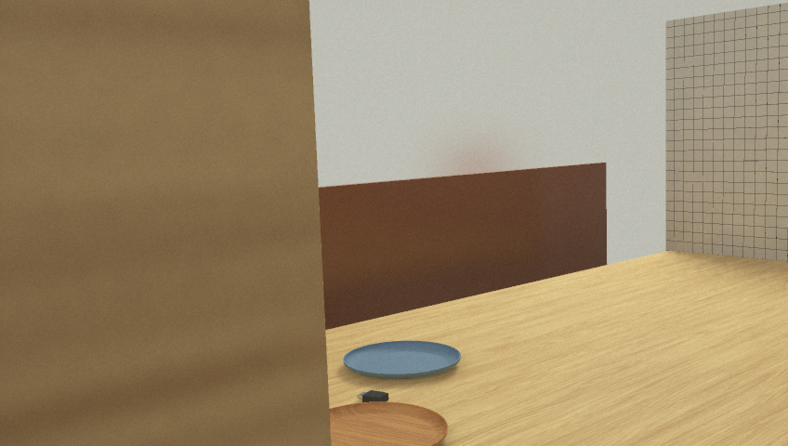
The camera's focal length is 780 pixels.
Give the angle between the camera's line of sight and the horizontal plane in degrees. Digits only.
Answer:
6
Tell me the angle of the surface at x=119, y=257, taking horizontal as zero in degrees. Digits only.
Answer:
90
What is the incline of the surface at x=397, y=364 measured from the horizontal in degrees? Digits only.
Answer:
0
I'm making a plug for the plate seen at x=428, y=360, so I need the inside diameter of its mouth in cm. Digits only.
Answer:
15.2
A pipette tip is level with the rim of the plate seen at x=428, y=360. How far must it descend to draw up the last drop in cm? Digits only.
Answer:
1.1
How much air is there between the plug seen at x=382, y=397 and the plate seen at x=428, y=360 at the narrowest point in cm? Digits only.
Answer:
4.9
